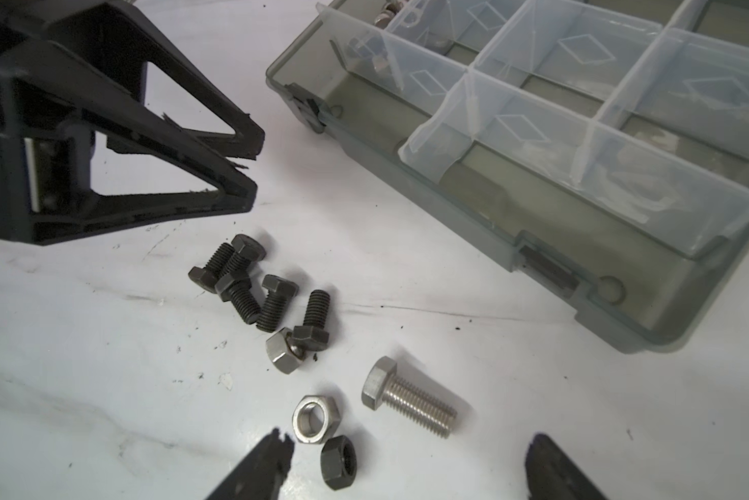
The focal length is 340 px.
Direction to move the gripper sideways, toward the silver nut @ (314,402): left.
In the image, the sideways direction toward the black hex nut @ (338,457) for the gripper is left.
